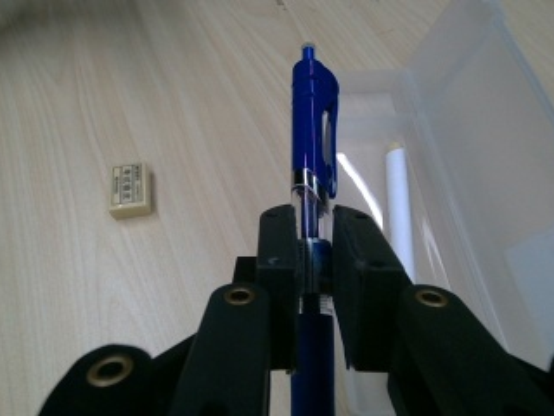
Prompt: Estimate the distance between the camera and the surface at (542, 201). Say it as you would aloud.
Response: Sixteen centimetres.

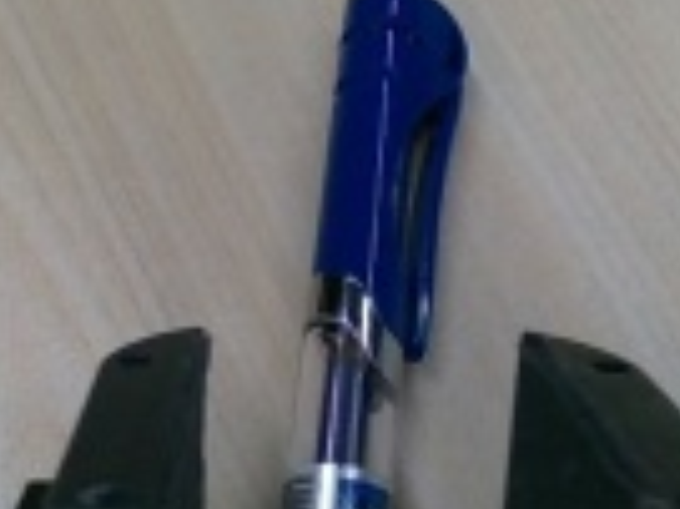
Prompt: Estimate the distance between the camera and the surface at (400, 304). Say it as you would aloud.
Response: Thirteen centimetres.

